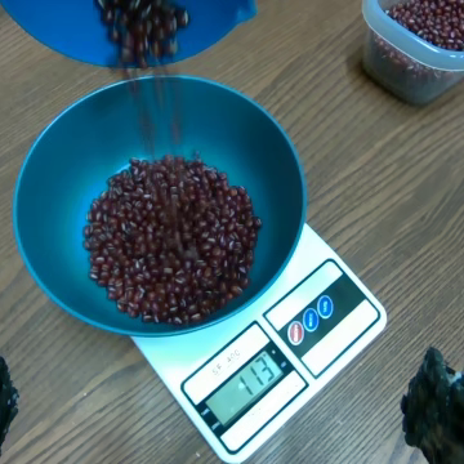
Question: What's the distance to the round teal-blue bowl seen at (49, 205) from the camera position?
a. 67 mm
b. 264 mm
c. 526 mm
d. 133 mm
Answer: b. 264 mm

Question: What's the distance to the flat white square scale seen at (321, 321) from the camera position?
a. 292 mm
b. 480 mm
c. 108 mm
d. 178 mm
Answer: a. 292 mm

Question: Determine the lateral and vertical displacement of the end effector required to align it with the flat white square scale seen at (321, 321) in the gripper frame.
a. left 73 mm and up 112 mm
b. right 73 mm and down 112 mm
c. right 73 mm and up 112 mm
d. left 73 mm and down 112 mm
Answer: b. right 73 mm and down 112 mm

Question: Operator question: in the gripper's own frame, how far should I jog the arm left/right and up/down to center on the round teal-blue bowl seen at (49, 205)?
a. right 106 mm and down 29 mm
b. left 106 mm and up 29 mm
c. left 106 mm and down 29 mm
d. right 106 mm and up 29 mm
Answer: c. left 106 mm and down 29 mm

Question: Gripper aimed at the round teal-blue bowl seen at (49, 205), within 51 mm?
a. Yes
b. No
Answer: b. No

